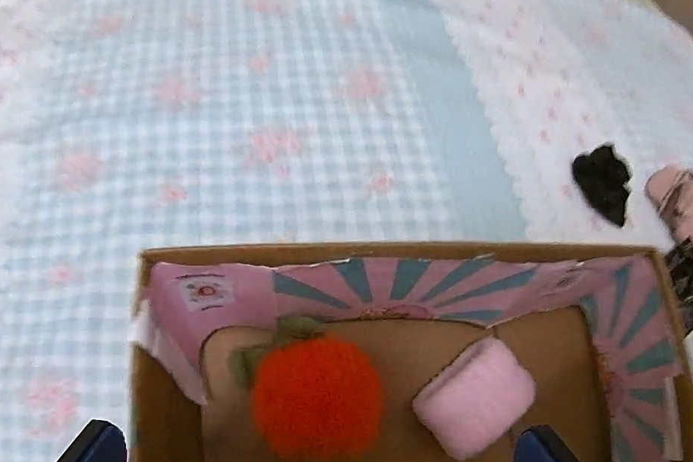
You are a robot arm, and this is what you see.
Question: i need the depth for the pink cloth located at 481,393
I need it in metres. Tell me briefly.
Answer: Looks like 0.262 m.

Question: I need the width of the orange pom-pom. I need it in metres. Tell me briefly.
Answer: Roughly 0.070 m.

Question: How far away from the viewer does the orange pom-pom sit in metres? Tell me briefly.
Answer: Roughly 0.233 m from the viewpoint.

